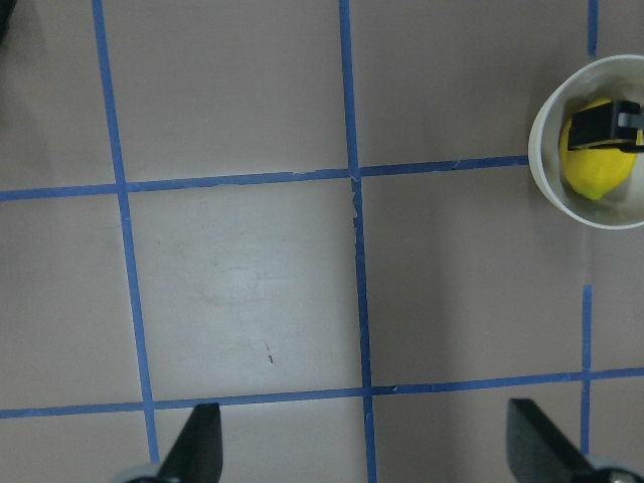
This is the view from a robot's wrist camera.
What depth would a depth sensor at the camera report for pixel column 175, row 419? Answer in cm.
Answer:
51 cm.
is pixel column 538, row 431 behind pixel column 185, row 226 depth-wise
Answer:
Nope.
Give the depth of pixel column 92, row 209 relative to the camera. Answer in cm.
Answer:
48 cm.
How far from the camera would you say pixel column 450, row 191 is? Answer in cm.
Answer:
48 cm.
